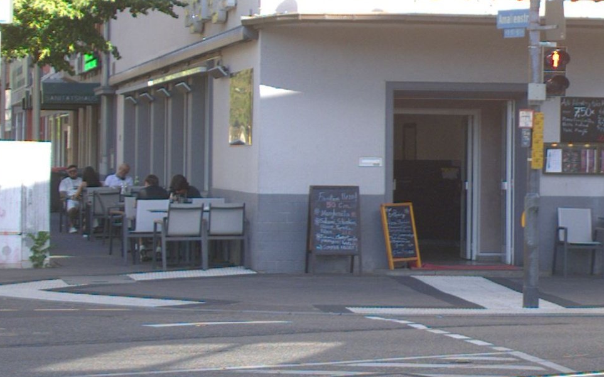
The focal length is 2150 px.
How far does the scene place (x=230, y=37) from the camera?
30059 mm

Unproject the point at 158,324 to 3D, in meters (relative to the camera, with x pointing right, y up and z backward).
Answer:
(-1.30, -1.23, -19.65)

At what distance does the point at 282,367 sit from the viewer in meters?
15.2

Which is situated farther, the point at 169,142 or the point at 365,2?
the point at 169,142

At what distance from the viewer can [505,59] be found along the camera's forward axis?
1094 inches

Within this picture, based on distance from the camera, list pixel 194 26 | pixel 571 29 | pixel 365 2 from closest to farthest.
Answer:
pixel 571 29 → pixel 365 2 → pixel 194 26

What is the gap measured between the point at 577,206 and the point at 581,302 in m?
3.83

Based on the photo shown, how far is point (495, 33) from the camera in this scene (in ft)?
91.0

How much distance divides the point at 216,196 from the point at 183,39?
643cm

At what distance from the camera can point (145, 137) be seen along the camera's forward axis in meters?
43.4

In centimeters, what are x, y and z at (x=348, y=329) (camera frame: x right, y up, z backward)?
(41, -124, -1907)

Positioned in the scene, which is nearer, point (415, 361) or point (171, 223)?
point (415, 361)

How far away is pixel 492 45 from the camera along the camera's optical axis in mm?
27749

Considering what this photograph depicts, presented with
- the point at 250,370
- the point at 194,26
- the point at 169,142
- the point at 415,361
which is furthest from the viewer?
the point at 169,142

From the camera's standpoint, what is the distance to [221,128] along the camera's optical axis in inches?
1307

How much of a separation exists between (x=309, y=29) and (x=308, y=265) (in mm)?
2981

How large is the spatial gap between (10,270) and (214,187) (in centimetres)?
604

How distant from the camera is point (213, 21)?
32.2 meters

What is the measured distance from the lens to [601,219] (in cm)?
2791

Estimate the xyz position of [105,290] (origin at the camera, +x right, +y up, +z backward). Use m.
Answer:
(-2.22, -1.15, -24.43)

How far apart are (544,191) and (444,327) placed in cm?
834

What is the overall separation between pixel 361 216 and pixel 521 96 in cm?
282

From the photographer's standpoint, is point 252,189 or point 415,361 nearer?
point 415,361
